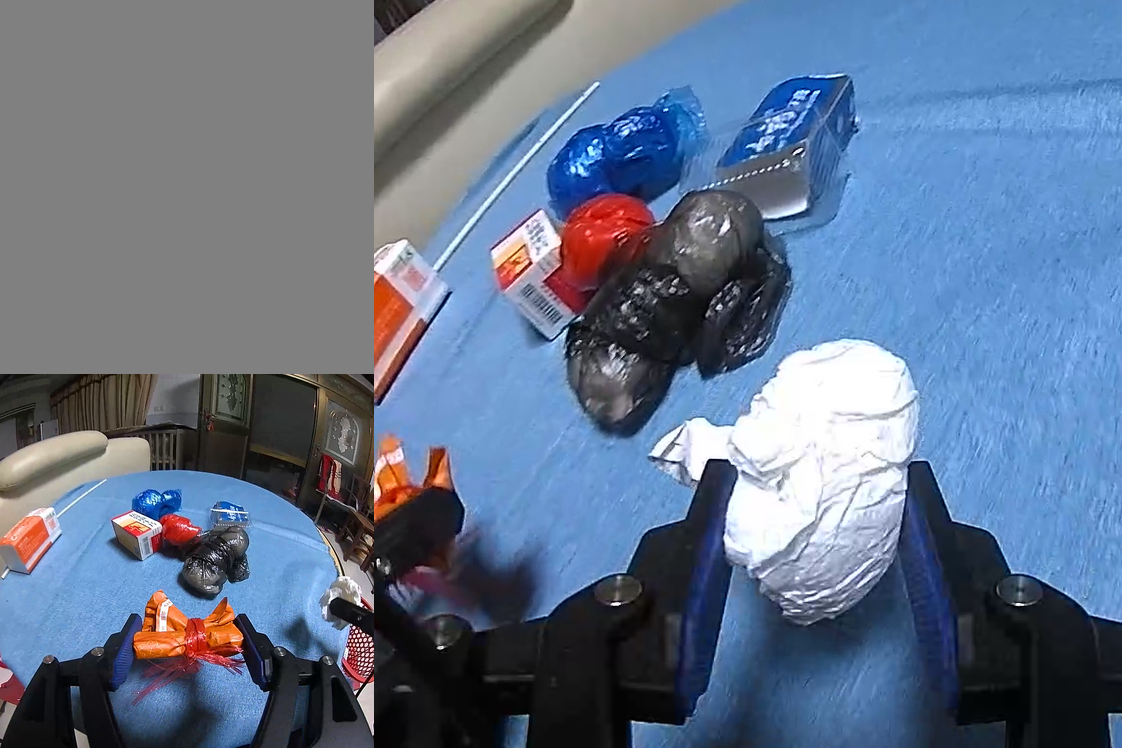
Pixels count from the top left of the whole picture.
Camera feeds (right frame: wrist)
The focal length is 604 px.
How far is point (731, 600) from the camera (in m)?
0.183
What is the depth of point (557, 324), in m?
0.342
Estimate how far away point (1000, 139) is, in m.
0.294
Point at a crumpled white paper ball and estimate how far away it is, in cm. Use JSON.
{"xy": [831, 479], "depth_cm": 10.4}
